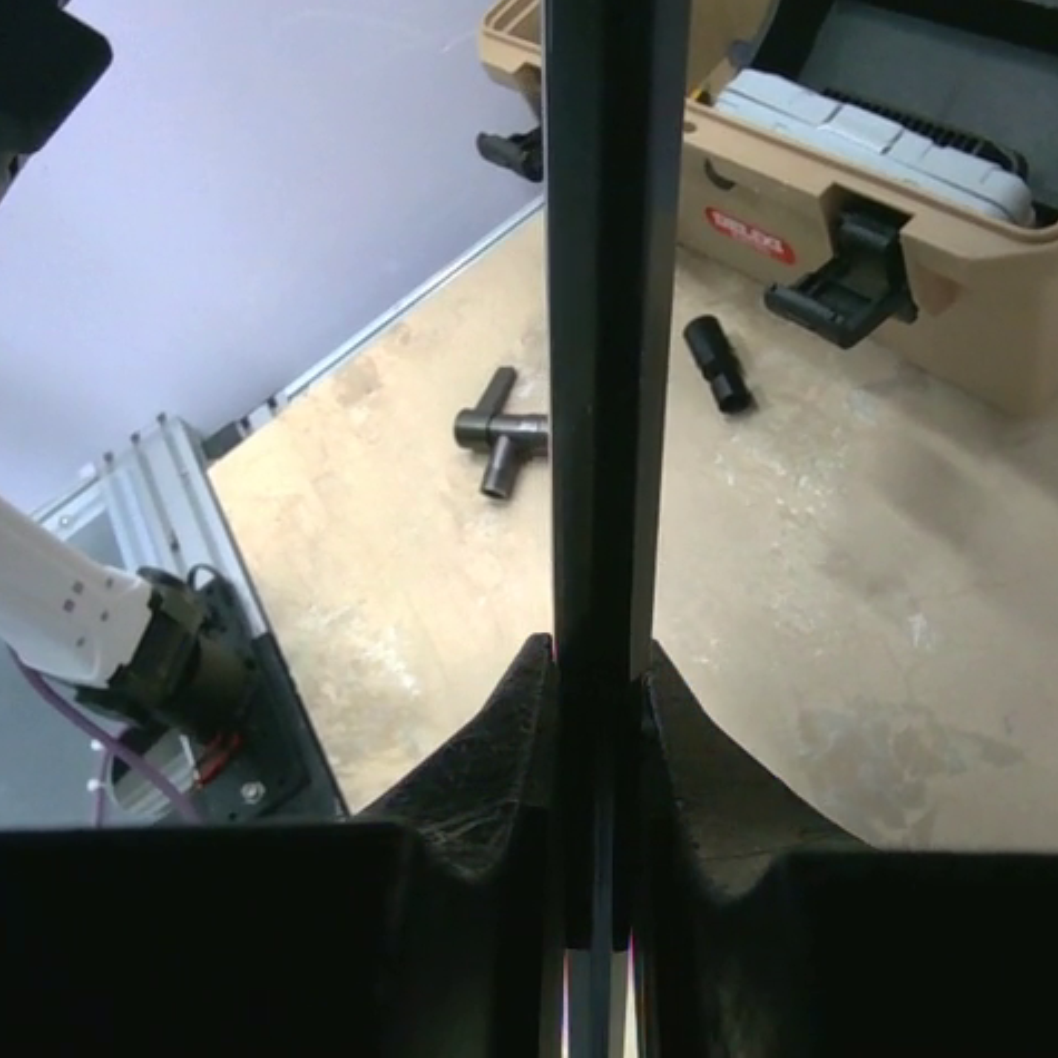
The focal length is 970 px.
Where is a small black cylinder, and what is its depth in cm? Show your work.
Pixel: (709, 346)
Opposite edges: (696, 319), (741, 411)
Size in pixels = sqrt((741 - 696)^2 + (411 - 319)^2) = 102 px
Physical size ≈ 7.3 cm
Distance = focal length * physical size / size in pixels = 970 * 7.3 / 102 = 69.4 cm
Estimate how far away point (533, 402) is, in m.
0.72
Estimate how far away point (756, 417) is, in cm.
64.6
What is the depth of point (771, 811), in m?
0.09
